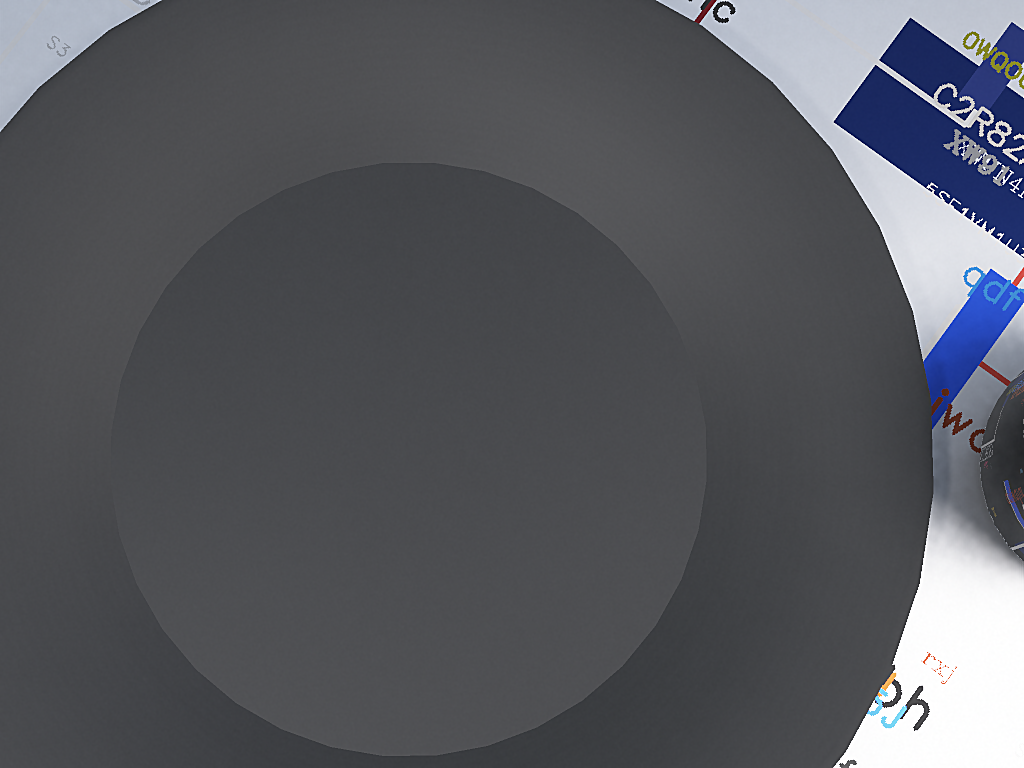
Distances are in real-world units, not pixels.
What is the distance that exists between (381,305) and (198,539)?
0.08 meters

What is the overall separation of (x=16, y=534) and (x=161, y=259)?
0.08m

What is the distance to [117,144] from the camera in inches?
27.14

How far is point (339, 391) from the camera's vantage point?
0.69m

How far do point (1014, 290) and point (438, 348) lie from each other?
15.2cm

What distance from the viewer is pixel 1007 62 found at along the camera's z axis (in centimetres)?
70.5

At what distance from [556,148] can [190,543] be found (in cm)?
14.0

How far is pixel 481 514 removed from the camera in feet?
2.25

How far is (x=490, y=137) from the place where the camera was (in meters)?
0.70

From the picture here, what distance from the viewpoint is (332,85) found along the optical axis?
2.277 ft

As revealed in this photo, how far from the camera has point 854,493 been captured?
0.68 metres

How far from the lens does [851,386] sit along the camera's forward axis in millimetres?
680

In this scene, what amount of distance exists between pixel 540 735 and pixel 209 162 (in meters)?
0.17

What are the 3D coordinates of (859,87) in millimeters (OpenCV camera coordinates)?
(92, -78, 704)

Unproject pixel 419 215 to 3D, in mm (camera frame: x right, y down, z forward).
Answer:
(-24, -44, 696)

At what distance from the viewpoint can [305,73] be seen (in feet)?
2.27

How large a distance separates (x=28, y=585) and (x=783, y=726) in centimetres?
19.5

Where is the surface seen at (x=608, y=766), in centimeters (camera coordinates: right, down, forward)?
(2.4, 9.7, 67.3)
